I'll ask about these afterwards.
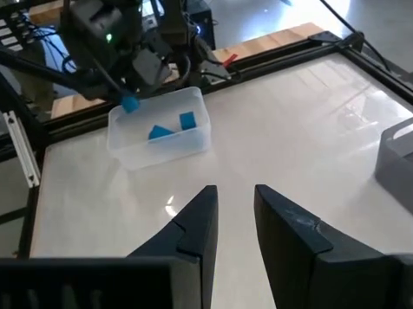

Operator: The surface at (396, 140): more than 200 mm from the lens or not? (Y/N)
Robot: Y
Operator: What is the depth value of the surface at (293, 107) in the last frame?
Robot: 579 mm
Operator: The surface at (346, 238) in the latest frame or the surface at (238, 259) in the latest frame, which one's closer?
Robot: the surface at (346, 238) in the latest frame
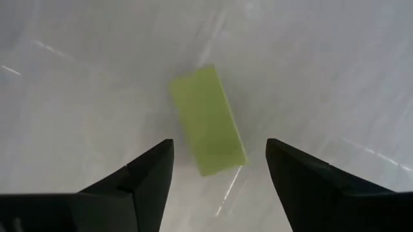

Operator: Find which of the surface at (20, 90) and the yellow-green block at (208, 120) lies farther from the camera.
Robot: the surface at (20, 90)
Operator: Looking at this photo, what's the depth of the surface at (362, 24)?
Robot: 128 mm
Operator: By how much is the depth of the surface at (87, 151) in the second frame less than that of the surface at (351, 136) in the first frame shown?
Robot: 356 mm
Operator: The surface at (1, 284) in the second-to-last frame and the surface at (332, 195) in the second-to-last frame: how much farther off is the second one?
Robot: 392 mm
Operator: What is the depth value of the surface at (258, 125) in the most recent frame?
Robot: 136 mm
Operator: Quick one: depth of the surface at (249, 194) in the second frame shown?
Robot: 139 mm
